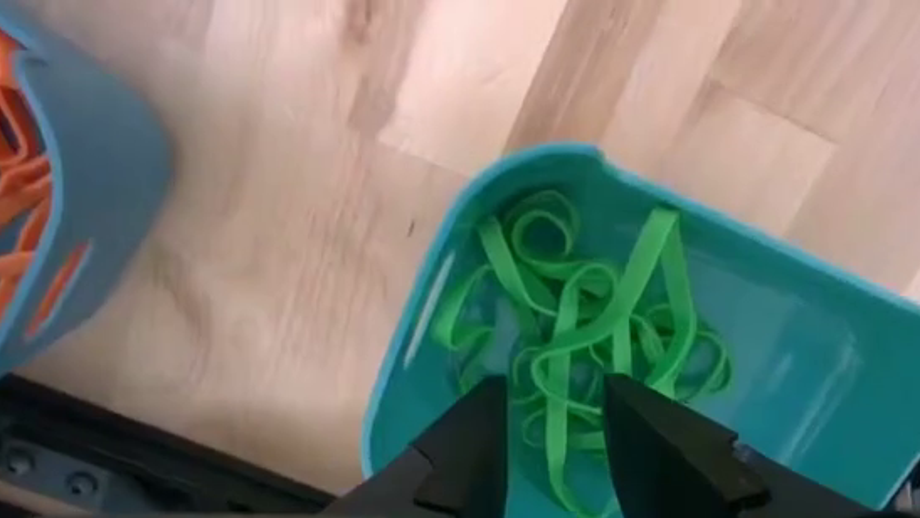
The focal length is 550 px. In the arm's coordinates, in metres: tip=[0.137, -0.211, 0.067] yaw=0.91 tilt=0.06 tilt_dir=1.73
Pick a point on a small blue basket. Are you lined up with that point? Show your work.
Small blue basket: pixel (101, 132)
Going straight down, the gripper lands at: (527, 312)
Gap right in the picture ~ -0.107 m
Gap up in the picture ~ 0.053 m
Picture right, in the arm's axes = (cos(yaw), sin(yaw)) = (cos(0.91), sin(0.91)) = (0.614, 0.790)
Picture up, in the arm's axes = (-sin(yaw), cos(yaw)) = (-0.790, 0.614)
Move = gap right * picture right + gap up * picture up = -0.107 * (0.614, 0.790) + 0.053 * (-0.790, 0.614) = (-0.108, -0.052) m
Goal = tip + move = (0.137, -0.211) + (-0.108, -0.052) = (0.029, -0.263) m
Distance to move = sqrt((-0.108)**2 + (-0.052)**2) = 0.120 m
Lined up (within 0.02 m)? 0.120 >= 0.02, so no
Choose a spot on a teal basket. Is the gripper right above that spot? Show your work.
Teal basket: pixel (875, 380)
Going straight down, the gripper lands at: (527, 312)
Gap right in the picture ~ 0.114 m
Gap up in the picture ~ -0.024 m
Picture right, in the arm's axes = (cos(yaw), sin(yaw)) = (cos(0.91), sin(0.91)) = (0.614, 0.790)
Picture up, in the arm's axes = (-sin(yaw), cos(yaw)) = (-0.790, 0.614)
Move = gap right * picture right + gap up * picture up = 0.114 * (0.614, 0.790) + (-0.024) * (-0.790, 0.614) = (0.089, 0.075) m
Goal = tip + move = (0.137, -0.211) + (0.089, 0.075) = (0.226, -0.136) m
Distance to move = sqrt(0.089**2 + 0.075**2) = 0.116 m
Lined up (within 0.02 m)? 0.116 >= 0.02, so no
